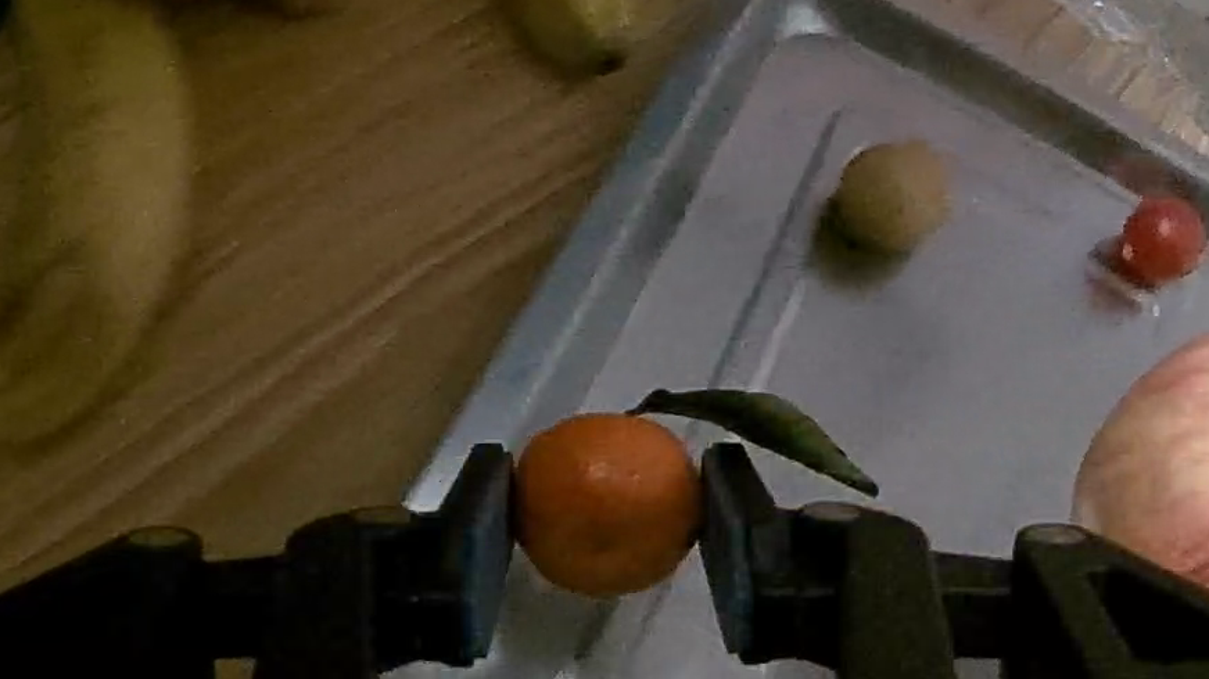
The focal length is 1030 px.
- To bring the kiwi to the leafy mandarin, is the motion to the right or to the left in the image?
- left
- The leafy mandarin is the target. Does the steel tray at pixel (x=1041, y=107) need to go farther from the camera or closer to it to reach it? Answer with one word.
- closer
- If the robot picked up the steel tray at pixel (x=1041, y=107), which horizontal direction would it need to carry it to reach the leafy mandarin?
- left
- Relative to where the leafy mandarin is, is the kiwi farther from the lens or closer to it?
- farther
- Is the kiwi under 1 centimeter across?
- nope
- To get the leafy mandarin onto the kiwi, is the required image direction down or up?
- up
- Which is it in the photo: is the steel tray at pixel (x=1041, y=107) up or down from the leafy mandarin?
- up
